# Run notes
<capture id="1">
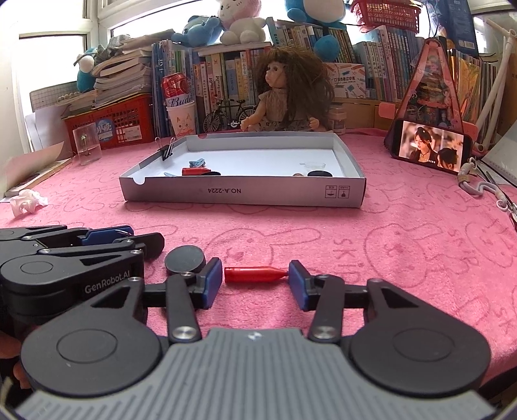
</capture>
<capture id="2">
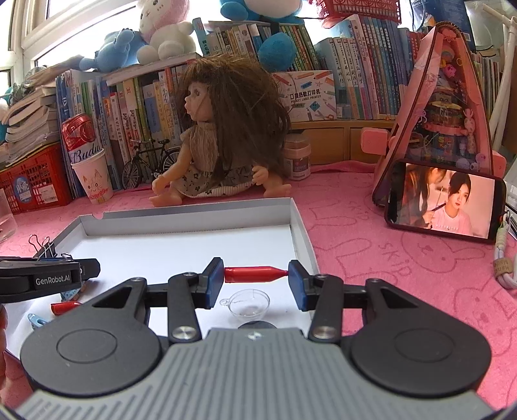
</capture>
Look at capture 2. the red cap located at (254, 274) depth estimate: 5.7 inches.
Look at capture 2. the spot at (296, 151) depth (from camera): 15.1 inches.
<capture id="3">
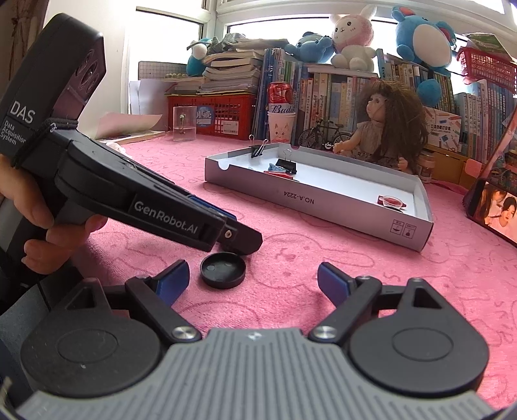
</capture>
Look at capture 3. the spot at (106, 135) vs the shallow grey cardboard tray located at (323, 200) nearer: The shallow grey cardboard tray located at (323, 200).
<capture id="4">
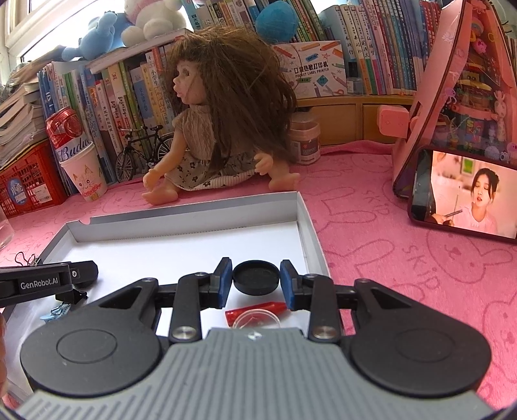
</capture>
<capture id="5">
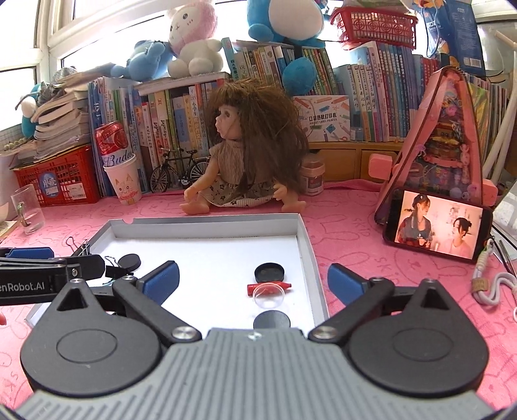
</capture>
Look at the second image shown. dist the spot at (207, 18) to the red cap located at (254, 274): 19.8 inches.
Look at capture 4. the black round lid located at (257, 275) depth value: 5.9 inches.
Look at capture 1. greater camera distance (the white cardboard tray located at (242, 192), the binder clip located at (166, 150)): The binder clip.
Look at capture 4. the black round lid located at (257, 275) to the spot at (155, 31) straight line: 17.3 inches.
